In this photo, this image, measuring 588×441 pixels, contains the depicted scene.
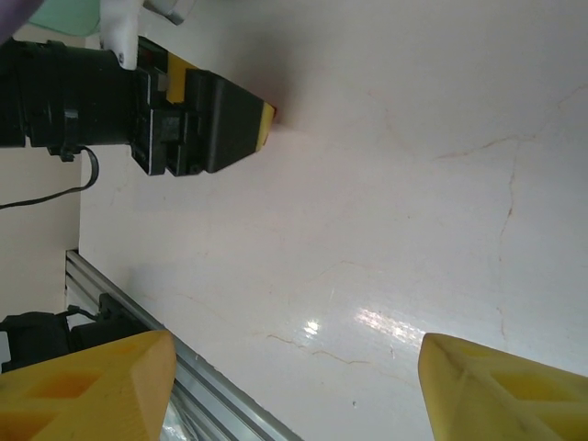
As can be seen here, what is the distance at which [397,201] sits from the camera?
0.211 meters

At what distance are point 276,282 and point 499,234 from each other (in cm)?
16.5

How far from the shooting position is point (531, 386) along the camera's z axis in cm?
7.1

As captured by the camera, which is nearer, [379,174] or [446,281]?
[446,281]

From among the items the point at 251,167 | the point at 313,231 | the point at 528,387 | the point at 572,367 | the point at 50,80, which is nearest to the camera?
the point at 528,387

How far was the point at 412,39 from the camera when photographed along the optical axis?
20.1 centimetres

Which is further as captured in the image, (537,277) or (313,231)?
(313,231)

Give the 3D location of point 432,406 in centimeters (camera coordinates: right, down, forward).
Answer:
(3.4, 4.5, 8.6)

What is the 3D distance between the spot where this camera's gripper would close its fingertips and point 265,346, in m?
0.217

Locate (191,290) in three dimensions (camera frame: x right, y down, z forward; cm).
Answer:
(-10.5, 7.4, 37.7)

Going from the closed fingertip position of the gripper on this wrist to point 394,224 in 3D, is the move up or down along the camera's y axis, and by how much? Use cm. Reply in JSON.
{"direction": "up", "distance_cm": 3.1}

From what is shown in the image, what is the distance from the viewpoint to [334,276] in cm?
24.5

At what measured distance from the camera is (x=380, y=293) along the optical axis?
8.67 inches

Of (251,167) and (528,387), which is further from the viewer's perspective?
(251,167)

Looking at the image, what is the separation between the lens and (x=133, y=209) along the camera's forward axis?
476 millimetres

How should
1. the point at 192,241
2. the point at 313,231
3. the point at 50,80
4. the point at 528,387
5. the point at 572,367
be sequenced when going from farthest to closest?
the point at 192,241, the point at 313,231, the point at 50,80, the point at 572,367, the point at 528,387

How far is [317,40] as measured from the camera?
0.250 meters

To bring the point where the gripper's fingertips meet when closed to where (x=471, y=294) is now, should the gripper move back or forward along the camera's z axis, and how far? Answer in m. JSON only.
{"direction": "forward", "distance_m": 0.089}

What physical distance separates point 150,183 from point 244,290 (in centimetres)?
21.0

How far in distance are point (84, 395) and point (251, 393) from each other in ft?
0.915

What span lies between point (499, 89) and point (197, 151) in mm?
170

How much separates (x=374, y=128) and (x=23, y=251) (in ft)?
2.297

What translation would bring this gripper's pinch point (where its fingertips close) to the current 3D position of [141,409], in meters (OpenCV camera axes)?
(-0.033, 0.006, -0.018)

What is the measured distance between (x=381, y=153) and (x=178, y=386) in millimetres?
346

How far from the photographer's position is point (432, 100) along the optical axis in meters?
0.195

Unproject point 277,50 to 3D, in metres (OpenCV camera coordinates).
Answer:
(-0.011, -0.131, 0.278)

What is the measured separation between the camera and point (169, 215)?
0.406 metres
